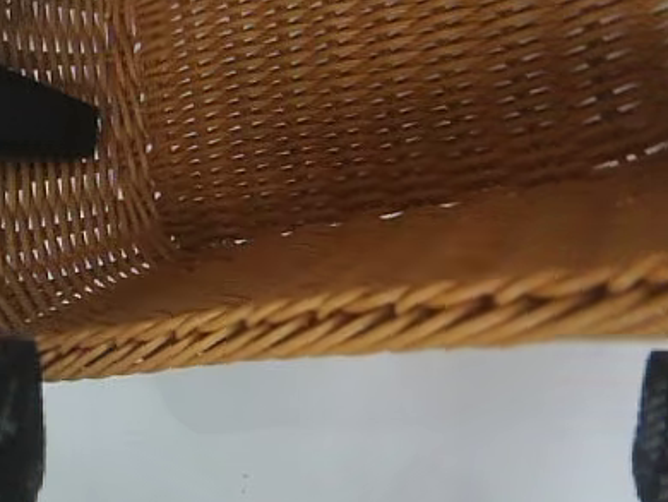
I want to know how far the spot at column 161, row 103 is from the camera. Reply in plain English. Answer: Measured from the camera, the spot at column 161, row 103 is 37.5 centimeters away.
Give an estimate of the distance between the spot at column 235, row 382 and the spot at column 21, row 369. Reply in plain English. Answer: The distance of the spot at column 235, row 382 from the spot at column 21, row 369 is about 28.6 centimeters.
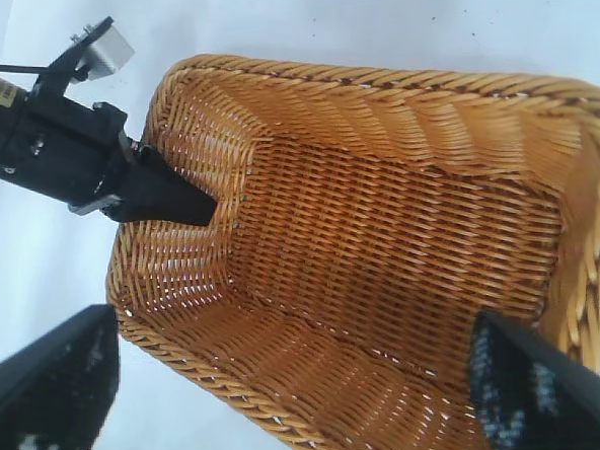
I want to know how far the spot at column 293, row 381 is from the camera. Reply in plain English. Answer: Measured from the camera, the spot at column 293, row 381 is 27.9 centimeters away.
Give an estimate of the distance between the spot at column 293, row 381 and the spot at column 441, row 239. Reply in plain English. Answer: The distance of the spot at column 293, row 381 from the spot at column 441, row 239 is about 11.5 centimeters.
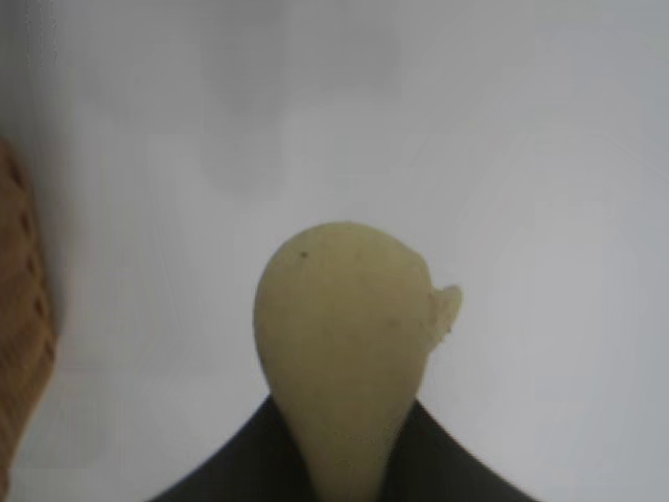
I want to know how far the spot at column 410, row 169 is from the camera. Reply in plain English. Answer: Measured from the camera, the spot at column 410, row 169 is 23.8 centimeters away.
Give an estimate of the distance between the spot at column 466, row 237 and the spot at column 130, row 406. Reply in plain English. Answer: The distance of the spot at column 466, row 237 from the spot at column 130, row 406 is about 20.0 centimeters.
